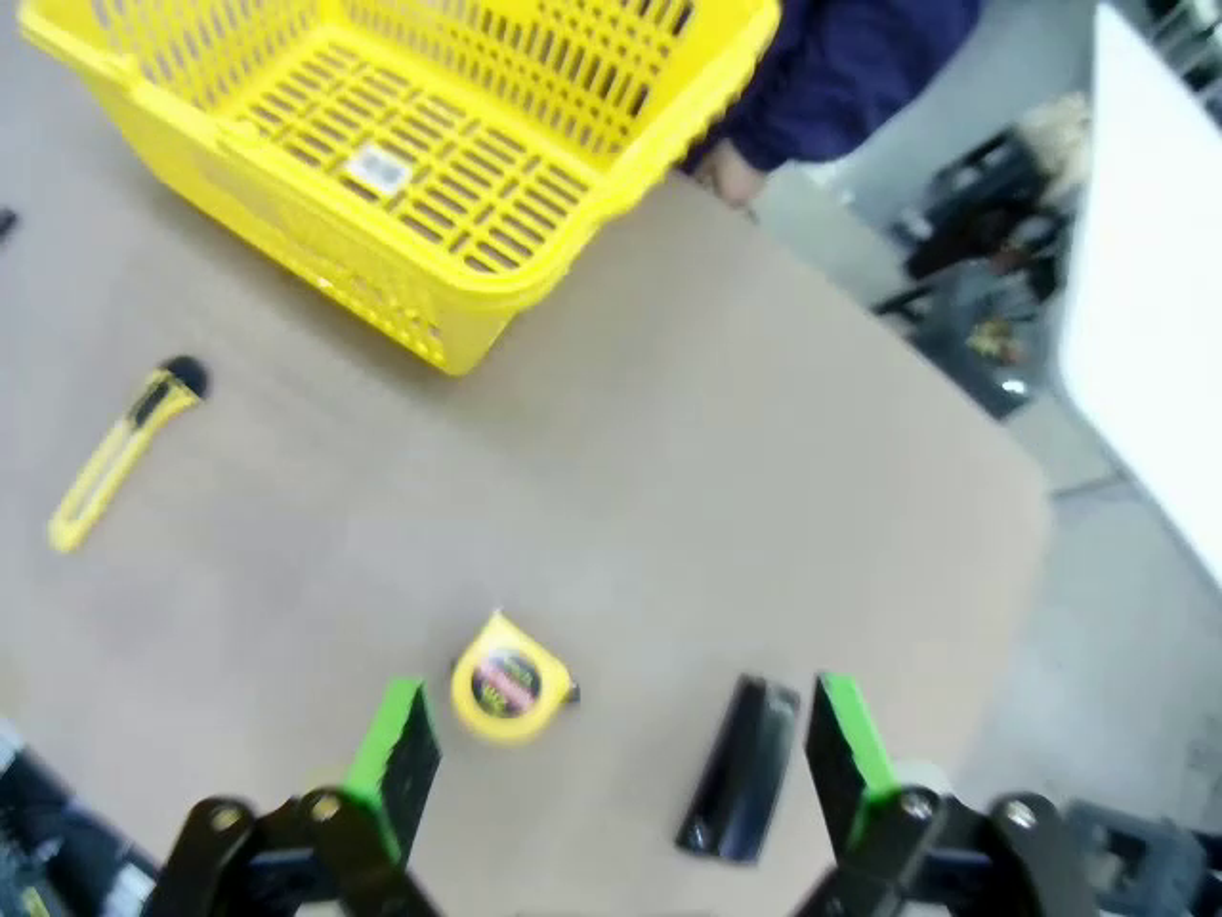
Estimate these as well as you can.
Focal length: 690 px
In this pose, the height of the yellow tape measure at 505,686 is 0.021 meters.
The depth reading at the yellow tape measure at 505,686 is 0.362 meters.
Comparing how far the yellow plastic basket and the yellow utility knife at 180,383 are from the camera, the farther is the yellow plastic basket.
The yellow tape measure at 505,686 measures 0.060 meters across.
